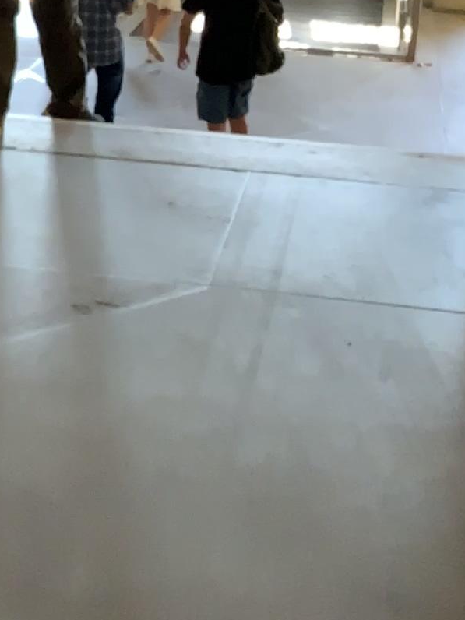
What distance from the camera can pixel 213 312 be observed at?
3415mm

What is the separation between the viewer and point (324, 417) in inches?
116

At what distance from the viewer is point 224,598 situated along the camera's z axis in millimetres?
2345

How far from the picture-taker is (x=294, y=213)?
410cm

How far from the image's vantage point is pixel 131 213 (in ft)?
13.2

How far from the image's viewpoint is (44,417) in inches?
114

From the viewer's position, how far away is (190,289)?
3.54 metres
